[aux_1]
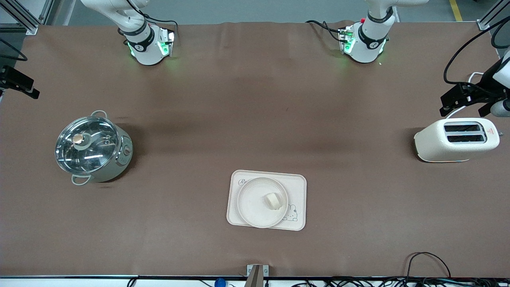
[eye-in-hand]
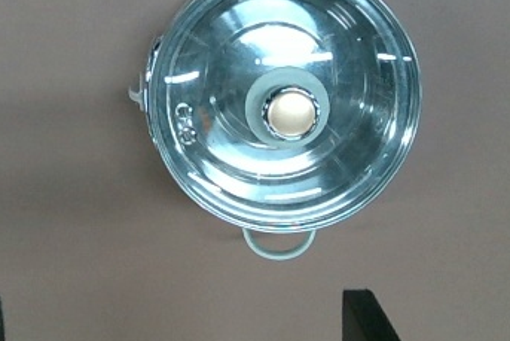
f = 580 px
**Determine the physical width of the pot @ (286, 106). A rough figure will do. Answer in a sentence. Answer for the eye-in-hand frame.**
In reality, the pot @ (286, 106) is 24 cm wide.

